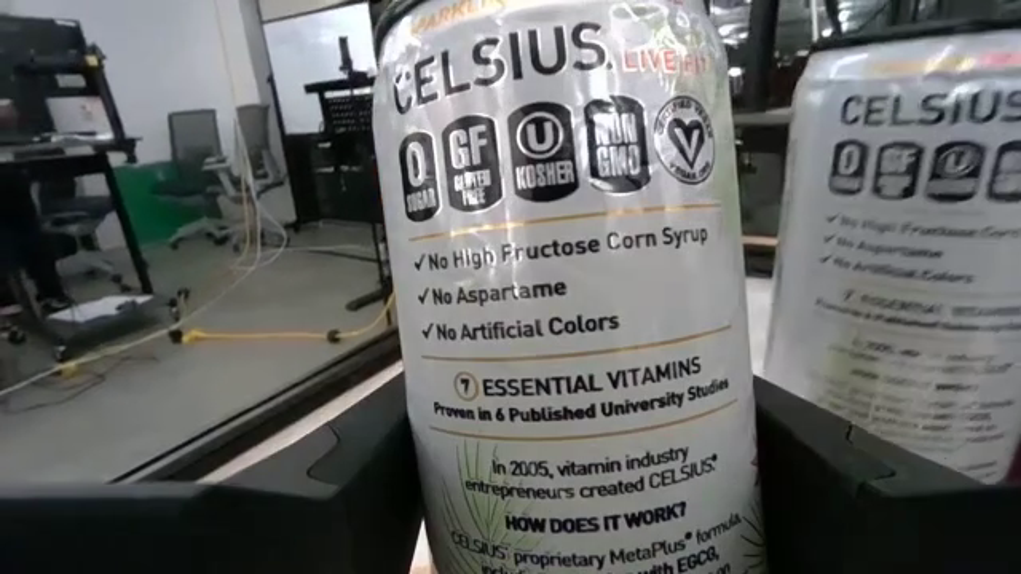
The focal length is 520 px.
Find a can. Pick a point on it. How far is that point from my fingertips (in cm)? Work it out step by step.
Where the fingertips would meet: pixel (562, 381), depth ≈ 11.0 cm
Can: pixel (559, 174), depth ≈ 6.0 cm
Forward = object depth - fingertip depth = 6.0 - 11.0 = -5.0 cm
Right of the fingertips ≈ -0.5 cm
Down from the fingertips ≈ -3.3 cm
Distance = √(forward² + right² + down²) = √((-5.0)² + (-0.5)² + (-3.3)²) = 6.0 cm
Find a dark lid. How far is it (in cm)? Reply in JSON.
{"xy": [948, 26], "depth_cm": 9.5}
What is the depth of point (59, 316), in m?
2.378
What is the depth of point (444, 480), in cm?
7.1
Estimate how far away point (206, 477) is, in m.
0.289
